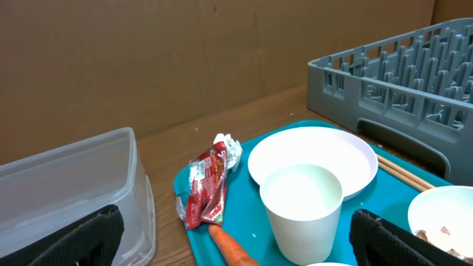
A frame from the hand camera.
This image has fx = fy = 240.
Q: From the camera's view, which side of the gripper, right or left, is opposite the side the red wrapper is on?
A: right
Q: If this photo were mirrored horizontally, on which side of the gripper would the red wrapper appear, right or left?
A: right
